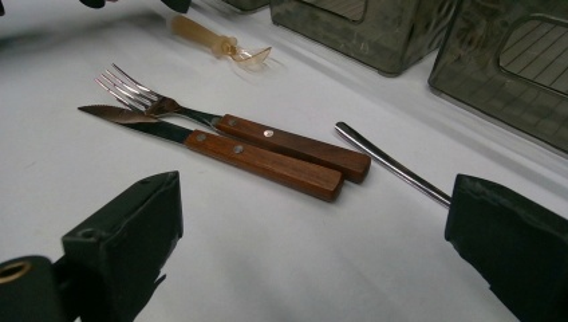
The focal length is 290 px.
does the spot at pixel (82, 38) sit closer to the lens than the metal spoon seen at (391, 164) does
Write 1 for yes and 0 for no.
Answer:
0
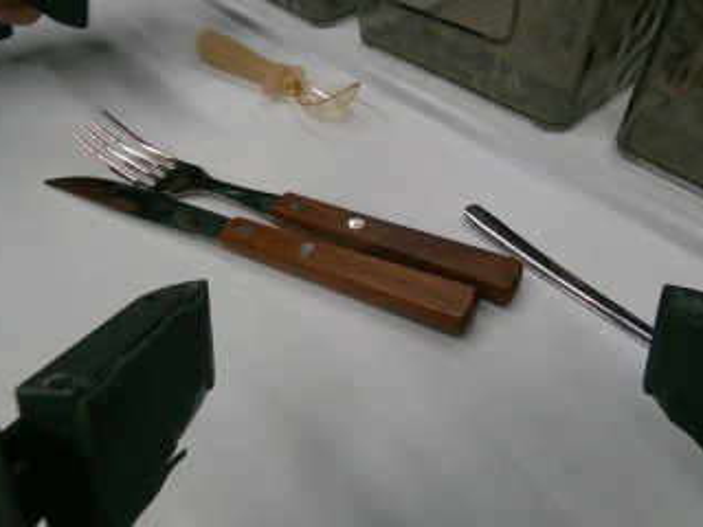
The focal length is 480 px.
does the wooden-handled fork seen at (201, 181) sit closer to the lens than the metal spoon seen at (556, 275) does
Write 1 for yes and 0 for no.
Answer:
0
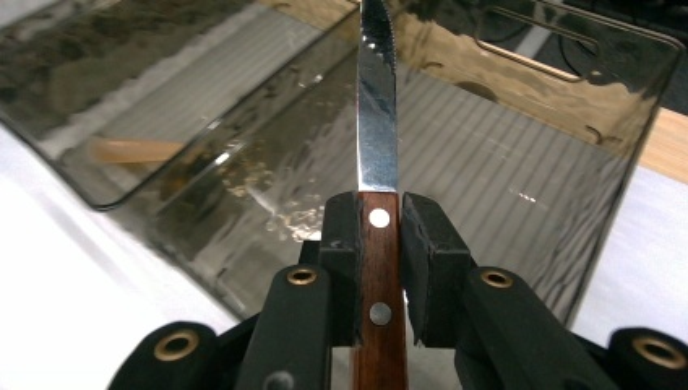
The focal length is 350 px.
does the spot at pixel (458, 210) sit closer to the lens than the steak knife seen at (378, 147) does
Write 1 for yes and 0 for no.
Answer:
0
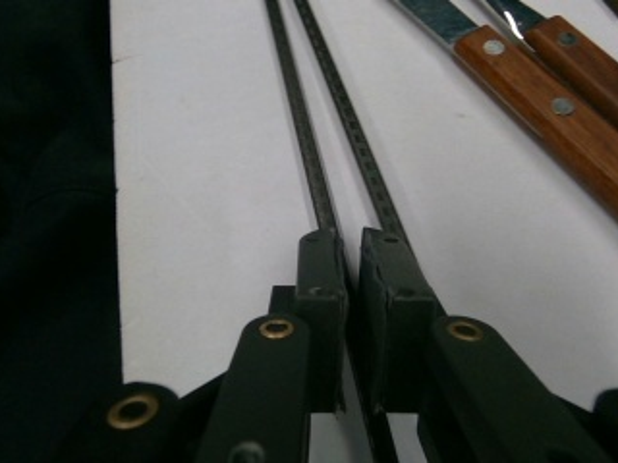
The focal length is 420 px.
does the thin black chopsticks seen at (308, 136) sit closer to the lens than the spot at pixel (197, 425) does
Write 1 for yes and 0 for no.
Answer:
0
